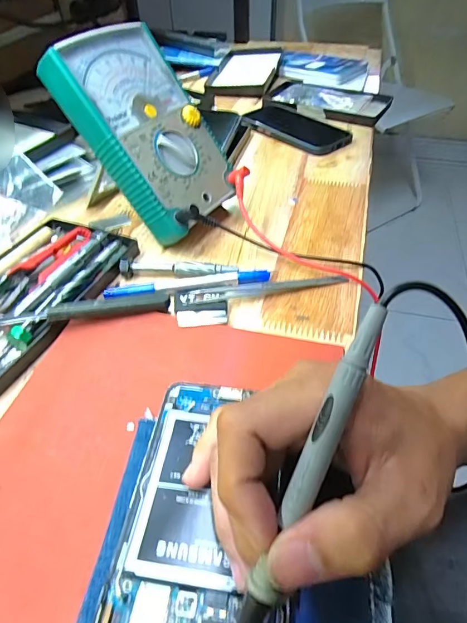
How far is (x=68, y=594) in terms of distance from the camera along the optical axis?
0.583 feet

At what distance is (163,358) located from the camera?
0.273 meters

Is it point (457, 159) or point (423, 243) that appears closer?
point (423, 243)

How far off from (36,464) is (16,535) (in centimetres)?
3.5

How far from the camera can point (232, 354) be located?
0.903ft

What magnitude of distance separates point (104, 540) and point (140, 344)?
12.4cm

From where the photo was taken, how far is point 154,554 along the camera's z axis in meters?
0.178

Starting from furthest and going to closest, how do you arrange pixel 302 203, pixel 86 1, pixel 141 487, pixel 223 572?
1. pixel 86 1
2. pixel 302 203
3. pixel 141 487
4. pixel 223 572

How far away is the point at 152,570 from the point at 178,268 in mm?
219

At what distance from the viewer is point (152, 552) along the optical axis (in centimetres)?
17.9

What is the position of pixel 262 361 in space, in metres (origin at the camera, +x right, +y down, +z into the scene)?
(0.019, 0.033, 0.270)

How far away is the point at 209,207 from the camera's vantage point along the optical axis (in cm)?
37.2

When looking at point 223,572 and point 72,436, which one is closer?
point 223,572

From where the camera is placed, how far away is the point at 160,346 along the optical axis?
0.281 m

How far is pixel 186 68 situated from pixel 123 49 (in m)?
0.507

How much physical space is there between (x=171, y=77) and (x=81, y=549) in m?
0.370

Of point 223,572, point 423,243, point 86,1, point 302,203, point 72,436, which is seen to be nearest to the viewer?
point 223,572

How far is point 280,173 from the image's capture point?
0.473 meters

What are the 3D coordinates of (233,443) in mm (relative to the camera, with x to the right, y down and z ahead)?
(0, 46, 142)

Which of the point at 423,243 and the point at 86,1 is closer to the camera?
the point at 86,1

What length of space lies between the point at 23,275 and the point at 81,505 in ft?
0.643

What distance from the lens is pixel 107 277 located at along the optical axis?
1.104 feet

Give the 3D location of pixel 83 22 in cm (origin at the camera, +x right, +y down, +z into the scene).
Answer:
(-28.5, -55.1, 77.6)
